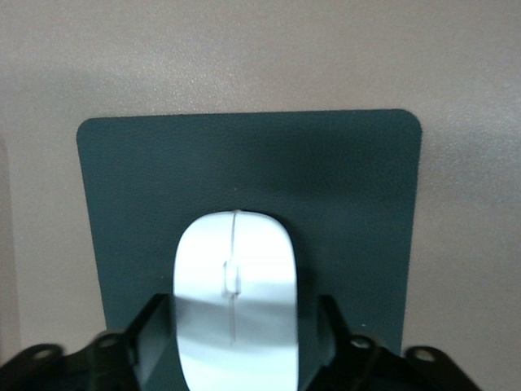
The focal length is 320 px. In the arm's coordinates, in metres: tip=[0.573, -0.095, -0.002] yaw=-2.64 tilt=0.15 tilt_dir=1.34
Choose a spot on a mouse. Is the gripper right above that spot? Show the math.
Mouse: pixel (234, 265)
Where the gripper would land: (243, 318)
Error right in the picture: about 0.001 m
Error up in the picture: about 0.038 m
Picture right, in the arm's axes = (cos(yaw), sin(yaw)) = (cos(-2.64), sin(-2.64)) = (-0.877, -0.481)
Picture up, in the arm's axes = (-sin(yaw), cos(yaw)) = (0.481, -0.877)
Move = error right * picture right + error up * picture up = 0.001 * (-0.877, -0.481) + 0.038 * (0.481, -0.877) = (0.017, -0.034) m
Target = tip + move = (0.573, -0.095) + (0.017, -0.034) = (0.590, -0.129) m
Distance to move = sqrt(0.017^2 + (-0.034)^2) = 0.038 m
Lined up (within 0.02 m)? 0.038 >= 0.02, so no
